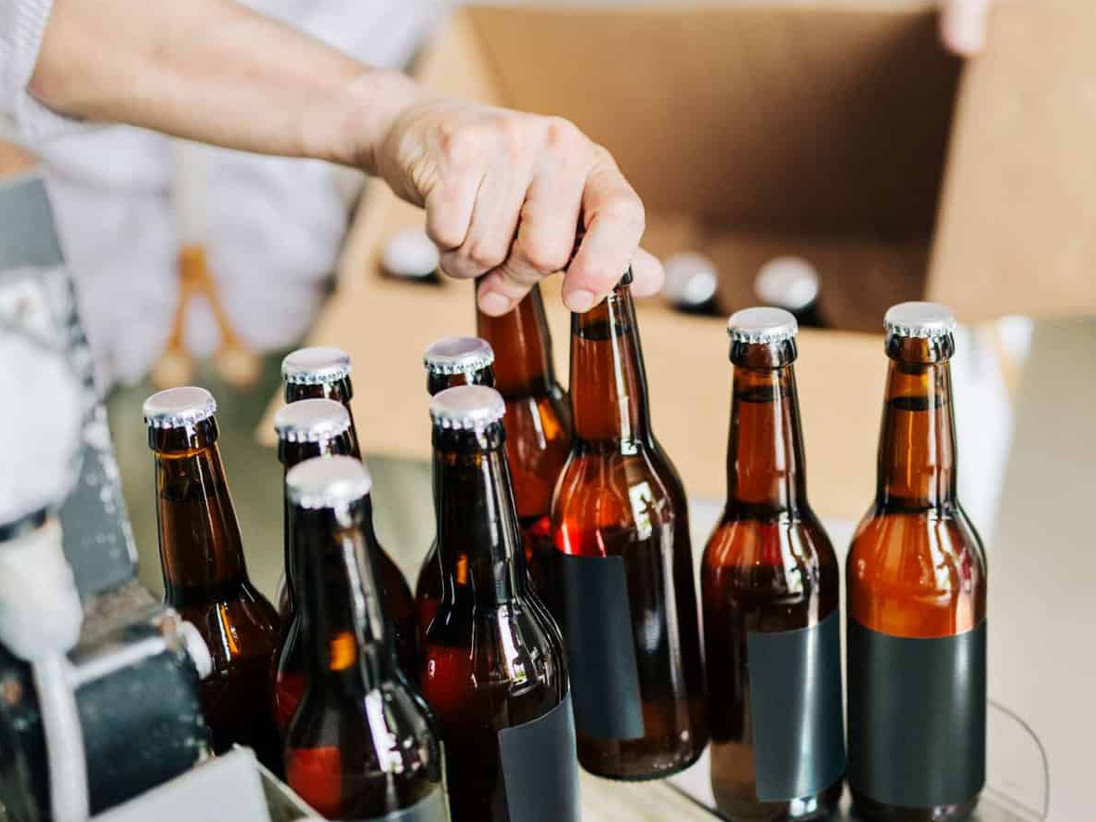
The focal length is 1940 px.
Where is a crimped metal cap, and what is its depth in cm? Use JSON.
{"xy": [328, 482], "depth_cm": 70.8}
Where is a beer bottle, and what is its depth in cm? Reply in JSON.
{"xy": [917, 599], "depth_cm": 84.7}
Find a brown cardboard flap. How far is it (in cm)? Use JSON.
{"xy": [1063, 150], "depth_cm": 109.5}
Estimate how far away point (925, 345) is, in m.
0.809
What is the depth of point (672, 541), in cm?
87.3
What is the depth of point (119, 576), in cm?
69.9
